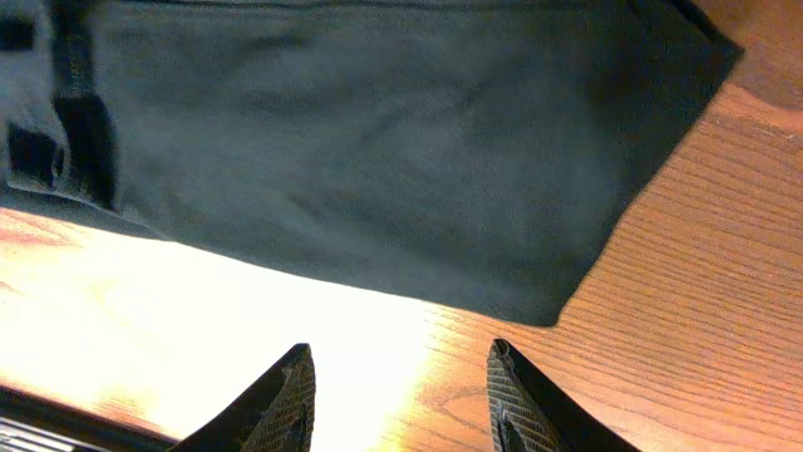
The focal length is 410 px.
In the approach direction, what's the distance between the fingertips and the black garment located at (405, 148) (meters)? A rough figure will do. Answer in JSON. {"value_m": 0.10}
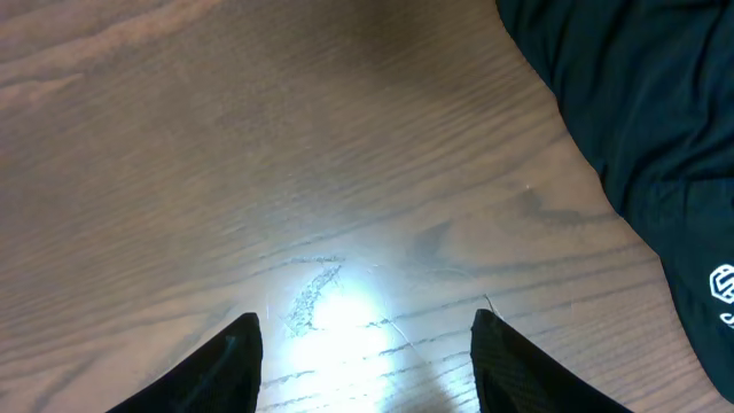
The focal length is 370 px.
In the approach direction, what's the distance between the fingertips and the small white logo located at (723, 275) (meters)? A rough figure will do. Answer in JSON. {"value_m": 0.12}
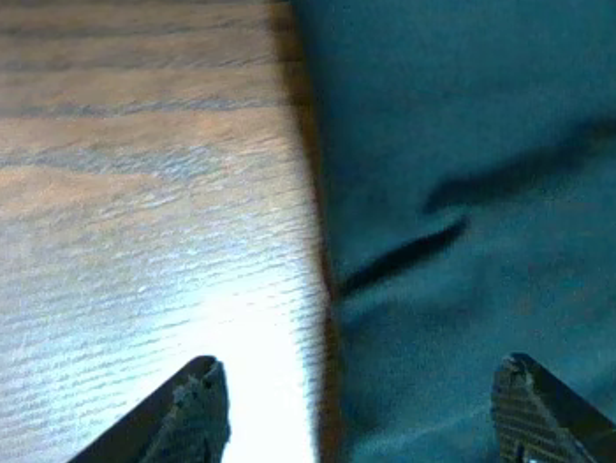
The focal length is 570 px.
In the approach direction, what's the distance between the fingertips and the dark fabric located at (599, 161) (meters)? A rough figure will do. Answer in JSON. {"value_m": 0.14}
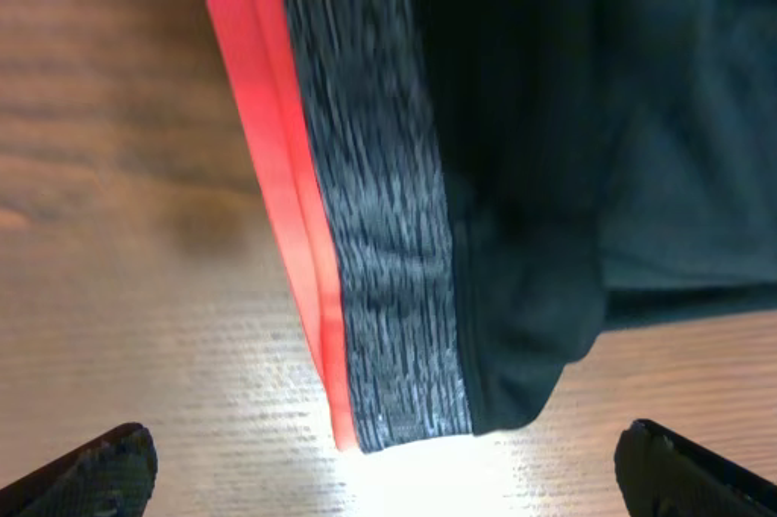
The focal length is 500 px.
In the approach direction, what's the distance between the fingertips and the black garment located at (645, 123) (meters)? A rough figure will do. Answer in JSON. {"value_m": 0.10}
